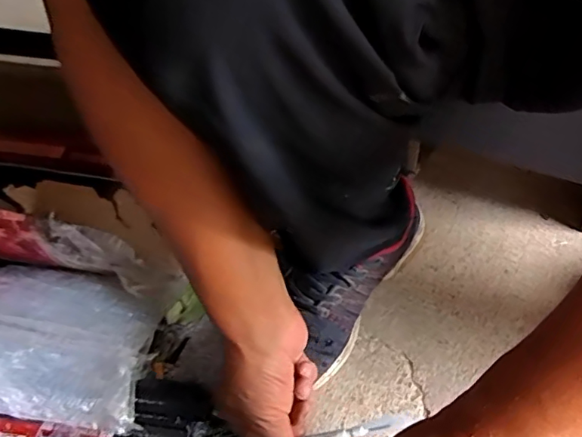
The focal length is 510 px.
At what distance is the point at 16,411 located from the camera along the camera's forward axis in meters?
0.443

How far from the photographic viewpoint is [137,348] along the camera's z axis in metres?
0.427

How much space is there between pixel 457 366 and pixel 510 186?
294 mm

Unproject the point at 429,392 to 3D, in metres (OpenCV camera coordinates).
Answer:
(0.141, 0.177, 0.486)

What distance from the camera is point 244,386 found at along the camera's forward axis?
0.385 meters

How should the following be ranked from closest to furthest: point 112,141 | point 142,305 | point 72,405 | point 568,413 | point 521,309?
point 568,413 → point 112,141 → point 72,405 → point 142,305 → point 521,309

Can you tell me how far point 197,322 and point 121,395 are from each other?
0.544ft

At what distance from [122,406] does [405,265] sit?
329 millimetres

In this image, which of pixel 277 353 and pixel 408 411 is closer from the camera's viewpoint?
pixel 277 353

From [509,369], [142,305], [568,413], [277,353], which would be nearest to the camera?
[568,413]

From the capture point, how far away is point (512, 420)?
23.4cm

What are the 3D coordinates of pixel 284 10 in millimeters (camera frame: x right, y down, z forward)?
(0, -64, 176)

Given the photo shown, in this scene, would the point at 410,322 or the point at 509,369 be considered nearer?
the point at 509,369

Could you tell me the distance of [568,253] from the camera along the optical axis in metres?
0.570

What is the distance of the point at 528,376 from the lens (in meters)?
0.233

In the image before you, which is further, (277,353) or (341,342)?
(341,342)

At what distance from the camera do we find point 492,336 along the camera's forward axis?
0.517 metres

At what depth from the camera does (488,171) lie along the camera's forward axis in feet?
2.251

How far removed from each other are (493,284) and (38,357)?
0.443 m

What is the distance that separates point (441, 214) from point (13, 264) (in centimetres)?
45.4

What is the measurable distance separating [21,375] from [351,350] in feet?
0.929

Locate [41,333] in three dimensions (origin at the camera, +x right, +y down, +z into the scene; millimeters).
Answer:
(-181, 90, 423)

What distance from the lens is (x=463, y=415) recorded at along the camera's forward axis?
26.3 cm
